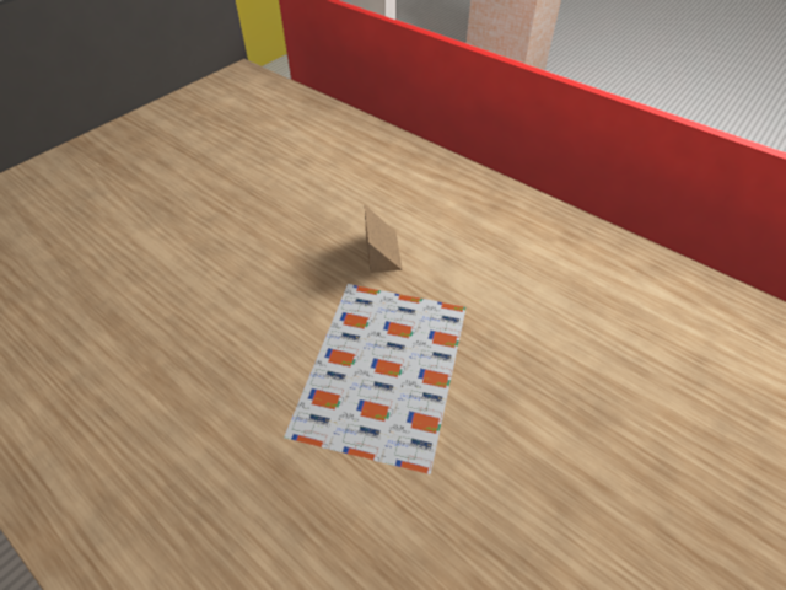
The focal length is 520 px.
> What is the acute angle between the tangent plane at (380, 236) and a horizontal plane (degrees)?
52°
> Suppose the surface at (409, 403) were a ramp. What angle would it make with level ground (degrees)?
0°
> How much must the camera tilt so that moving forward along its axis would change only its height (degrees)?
40°
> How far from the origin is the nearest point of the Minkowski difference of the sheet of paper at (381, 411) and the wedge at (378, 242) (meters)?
0.035 meters
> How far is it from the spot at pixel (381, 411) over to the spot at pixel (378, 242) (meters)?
0.302 meters
